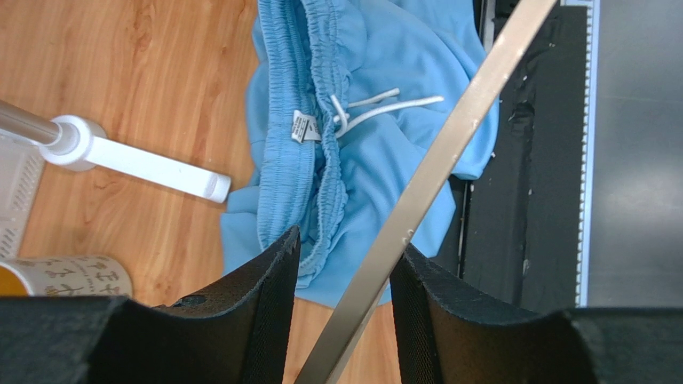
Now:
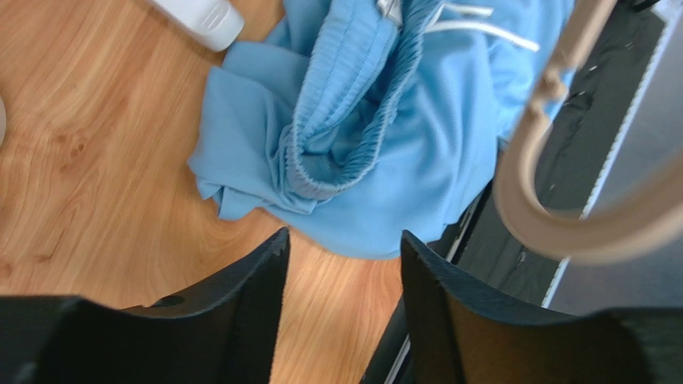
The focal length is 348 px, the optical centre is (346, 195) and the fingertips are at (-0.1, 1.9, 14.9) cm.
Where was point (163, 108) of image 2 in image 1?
[205, 247]
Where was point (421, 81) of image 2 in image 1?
[356, 164]
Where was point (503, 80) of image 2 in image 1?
[423, 134]
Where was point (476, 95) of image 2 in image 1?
[397, 158]
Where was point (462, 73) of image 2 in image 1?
[380, 147]
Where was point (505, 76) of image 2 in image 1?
[423, 130]
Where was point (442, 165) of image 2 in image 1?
[388, 219]
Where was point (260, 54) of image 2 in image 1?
[244, 194]
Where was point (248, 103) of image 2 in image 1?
[245, 227]
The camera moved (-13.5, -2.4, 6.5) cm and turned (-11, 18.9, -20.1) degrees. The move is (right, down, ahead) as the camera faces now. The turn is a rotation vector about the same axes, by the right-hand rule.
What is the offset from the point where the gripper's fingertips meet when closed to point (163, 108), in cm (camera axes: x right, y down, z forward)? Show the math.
Same point in image 1: (205, 247)
Lens distortion: small
With the camera's turn undone = (205, 247) rotated by (11, -18.9, 20.1) degrees = (46, 98)
Parallax in x = 46 - 163 = -117 px
Pixels from centre = 46 - 346 = -300 px
Depth = (focal length × move right - pixels from centre × move ahead) / parallax = (348 × (-13.5) - (-300) × 6.5) / (-117) = (-4698 - (-1950)) / (-117) = -2748 / (-117) = 23.5 cm
Right of the camera ≈ -12.5 cm
Down from the camera ≈ -6.0 cm
Offset = (right, down, depth) - fingertips = (-12.5, -6.0, 23.5) - (-0.1, 1.9, 14.9) = (-12.4, -7.9, 8.6) cm
Between the fingers? no
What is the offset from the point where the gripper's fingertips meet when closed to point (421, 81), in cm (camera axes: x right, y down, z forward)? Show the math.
Same point in image 1: (356, 164)
Lens distortion: small
With the camera's turn undone = (356, 164) rotated by (11, -18.9, 20.1) degrees = (262, 77)
Parallax in x = 262 - 421 = -159 px
Pixels from centre = 262 - 346 = -84 px
Depth = (focal length × move right - pixels from centre × move ahead) / parallax = (348 × (-13.5) - (-84) × 6.5) / (-159) = (-4698 - (-546)) / (-159) = -4152 / (-159) = 26.1 cm
Right of the camera = (x - centre x) × depth / focal length = (421 - 346) × 26.1 / 348 = 5.6 cm
Down from the camera = (y - centre y) × depth / focal length = (81 - 195) × 26.1 / 348 = -8.6 cm
Offset = (right, down, depth) - fingertips = (5.6, -8.6, 26.1) - (-0.1, 1.9, 14.9) = (5.7, -10.5, 11.2) cm
Between the fingers? no
